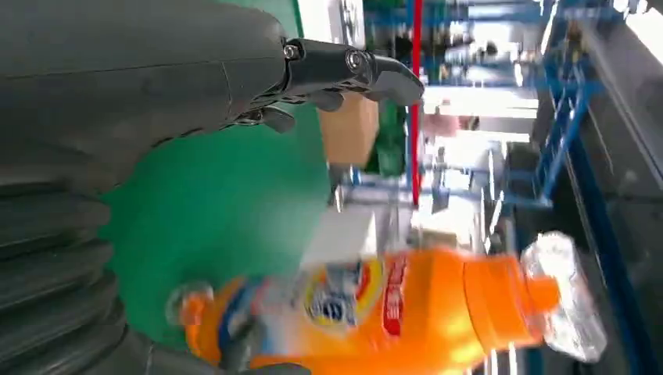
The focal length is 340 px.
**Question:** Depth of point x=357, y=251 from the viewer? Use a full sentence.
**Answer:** From where the picture was taken, point x=357, y=251 is about 157.2 centimetres away.

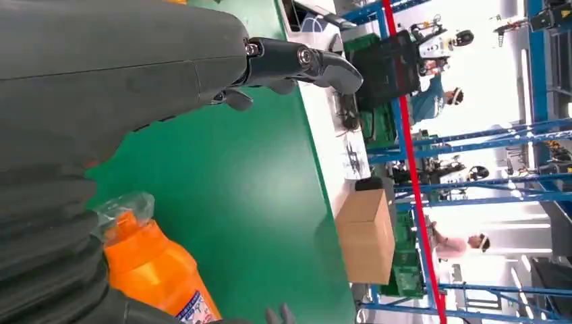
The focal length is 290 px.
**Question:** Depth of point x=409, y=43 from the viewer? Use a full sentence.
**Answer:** From where the picture was taken, point x=409, y=43 is about 163.1 centimetres away.

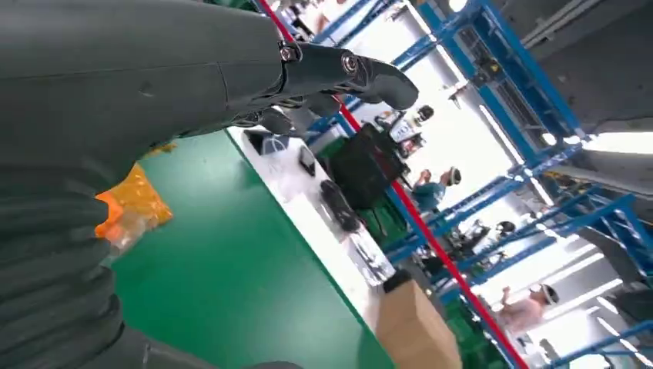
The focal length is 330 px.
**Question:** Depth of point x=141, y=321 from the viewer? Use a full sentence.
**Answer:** From where the picture was taken, point x=141, y=321 is about 31.0 centimetres away.

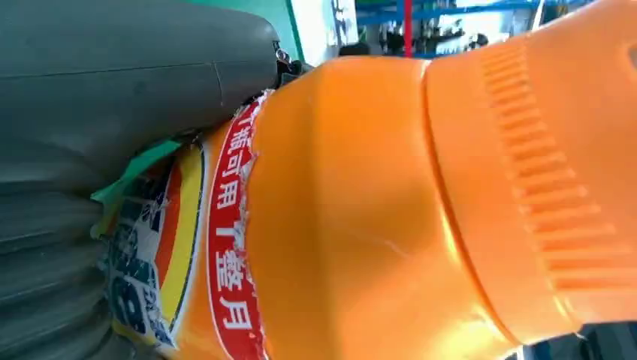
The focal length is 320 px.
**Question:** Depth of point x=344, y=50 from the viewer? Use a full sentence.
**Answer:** From where the picture was taken, point x=344, y=50 is about 100.1 centimetres away.

